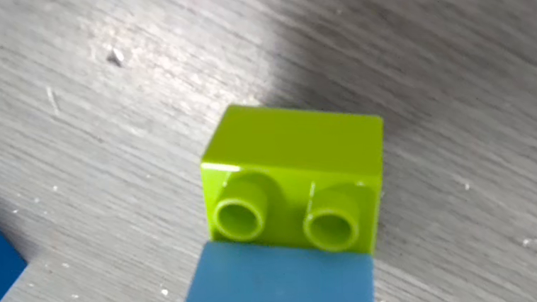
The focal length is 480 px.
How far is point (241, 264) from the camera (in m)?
0.083
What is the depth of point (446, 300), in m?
0.144
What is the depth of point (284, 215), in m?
0.084
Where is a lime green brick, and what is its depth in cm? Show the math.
Location: (289, 165)
Endpoints: (202, 172), (380, 185)
Apparent size = √((380 - 202)² + (185 - 172)²) = 178 px
True size ≈ 3.1 cm
Distance = focal length × true size / apparent size = 480 × 3.1 / 178 = 8.4 cm
